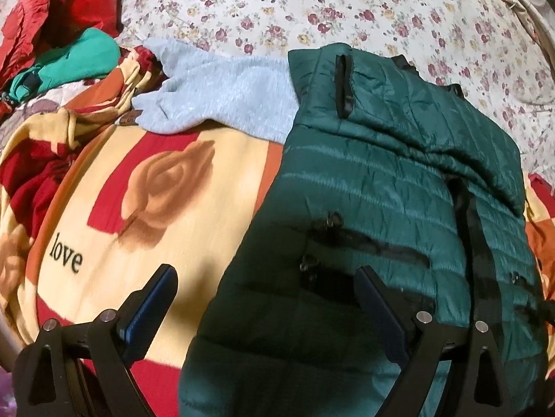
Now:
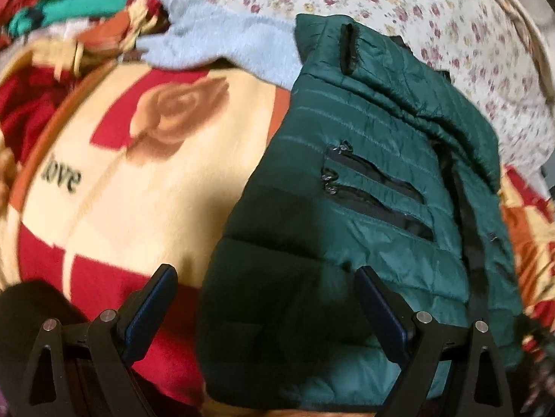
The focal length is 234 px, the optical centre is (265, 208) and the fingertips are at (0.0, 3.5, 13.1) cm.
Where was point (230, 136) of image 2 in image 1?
[210, 220]
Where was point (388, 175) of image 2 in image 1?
[385, 242]
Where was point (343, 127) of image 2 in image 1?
[335, 191]
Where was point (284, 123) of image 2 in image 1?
[267, 198]
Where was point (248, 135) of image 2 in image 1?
[231, 215]
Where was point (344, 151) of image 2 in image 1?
[332, 227]
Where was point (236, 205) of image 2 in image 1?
[212, 301]
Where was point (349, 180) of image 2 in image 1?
[336, 260]
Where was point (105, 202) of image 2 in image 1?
[103, 286]
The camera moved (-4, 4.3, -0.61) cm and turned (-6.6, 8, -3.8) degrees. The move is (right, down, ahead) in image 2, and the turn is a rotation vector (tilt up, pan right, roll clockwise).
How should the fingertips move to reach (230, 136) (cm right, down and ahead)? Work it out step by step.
Match in image 1: (210, 220)
Lens distortion: small
Corrected for the turn = (210, 220) rotated by (6.6, -8, 3.8) degrees = (174, 188)
Parallax in x = 174 - 230 = -56 px
Pixels from centre = 174 - 265 = -91 px
Depth = (focal length * move right - pixels from centre * move ahead) / parallax = (234 * (-4) - (-91) * (-0.61)) / (-56) = (-936 - 55.51) / (-56) = -991.51 / (-56) = 17.7 cm
Right of the camera ~ -2.8 cm
Down from the camera ~ -5.6 cm
Offset = (right, down, depth) - fingertips = (-2.8, -5.6, 17.7) - (0.0, 3.5, 13.1) = (-2.8, -9.1, 4.6) cm
Would closing now pinch that exact spot? no
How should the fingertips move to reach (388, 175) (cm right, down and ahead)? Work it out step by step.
Match in image 1: (385, 242)
Lens distortion: too large to triangulate
Estimated depth ~ 19.1 cm
Right of the camera ~ 11.1 cm
Down from the camera ~ -3.0 cm
Offset = (right, down, depth) - fingertips = (11.1, -3.0, 19.1) - (0.0, 3.5, 13.1) = (11.1, -6.5, 6.0) cm
Would closing now pinch that exact spot? no
